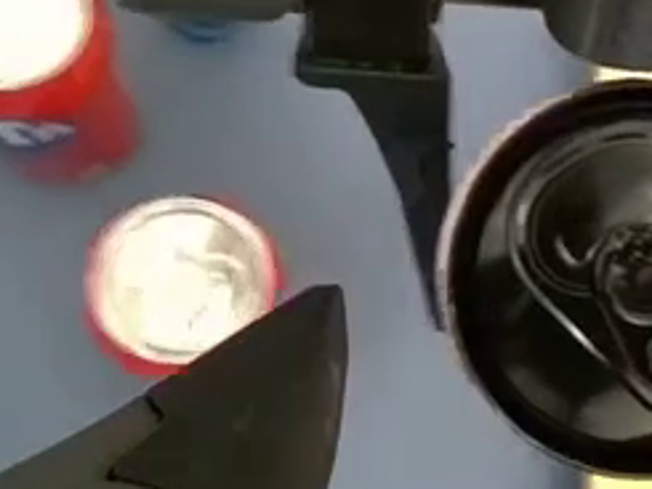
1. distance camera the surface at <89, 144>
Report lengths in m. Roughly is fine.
0.38
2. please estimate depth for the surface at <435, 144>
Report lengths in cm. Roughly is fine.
18
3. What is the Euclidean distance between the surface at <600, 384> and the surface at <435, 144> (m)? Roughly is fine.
0.08
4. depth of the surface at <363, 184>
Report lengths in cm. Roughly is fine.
44
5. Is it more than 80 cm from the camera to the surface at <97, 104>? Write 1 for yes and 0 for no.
0
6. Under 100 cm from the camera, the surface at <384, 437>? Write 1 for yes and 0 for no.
1
